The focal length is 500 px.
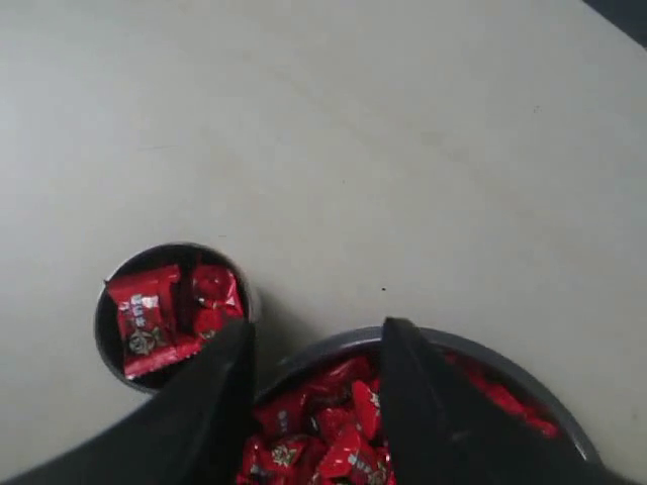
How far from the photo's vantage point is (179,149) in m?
0.32

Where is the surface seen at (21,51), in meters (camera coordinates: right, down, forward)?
(-0.192, -0.109, 0.322)

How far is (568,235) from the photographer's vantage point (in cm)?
33.1

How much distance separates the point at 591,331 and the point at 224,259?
9.35 inches

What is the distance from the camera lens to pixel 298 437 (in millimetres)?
261

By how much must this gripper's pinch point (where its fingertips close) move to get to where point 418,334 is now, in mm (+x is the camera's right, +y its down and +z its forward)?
(21, -8, -16)

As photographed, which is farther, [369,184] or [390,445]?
[369,184]

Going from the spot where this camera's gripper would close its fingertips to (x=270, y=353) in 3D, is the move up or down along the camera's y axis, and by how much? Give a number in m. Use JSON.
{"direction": "down", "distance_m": 0.046}

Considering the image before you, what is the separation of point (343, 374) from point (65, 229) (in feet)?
0.60

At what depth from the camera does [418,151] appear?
1.096ft

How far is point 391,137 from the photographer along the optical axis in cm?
33.4

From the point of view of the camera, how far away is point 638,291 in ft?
1.07

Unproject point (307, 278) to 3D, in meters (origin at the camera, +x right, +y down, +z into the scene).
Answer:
(-0.008, 0.035, 0.306)

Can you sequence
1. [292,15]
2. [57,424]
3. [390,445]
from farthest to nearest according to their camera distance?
[292,15], [57,424], [390,445]

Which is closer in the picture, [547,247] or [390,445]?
[390,445]

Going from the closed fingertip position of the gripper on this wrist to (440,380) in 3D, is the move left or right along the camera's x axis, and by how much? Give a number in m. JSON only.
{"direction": "right", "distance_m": 0.021}

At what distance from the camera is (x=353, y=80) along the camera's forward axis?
1.121ft

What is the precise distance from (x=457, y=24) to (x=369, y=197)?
14.8 centimetres

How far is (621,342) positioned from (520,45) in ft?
0.70

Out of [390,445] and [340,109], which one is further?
[340,109]

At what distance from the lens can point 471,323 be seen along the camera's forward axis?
1.015 feet

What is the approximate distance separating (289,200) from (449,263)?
109mm

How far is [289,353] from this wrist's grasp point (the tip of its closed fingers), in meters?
0.18

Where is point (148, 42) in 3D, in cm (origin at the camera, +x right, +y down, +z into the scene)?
(-11.5, -11.8, 33.3)

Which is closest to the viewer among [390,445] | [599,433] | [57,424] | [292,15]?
[390,445]

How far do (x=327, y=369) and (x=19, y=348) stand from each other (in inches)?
6.72

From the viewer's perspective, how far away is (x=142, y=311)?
0.21 m
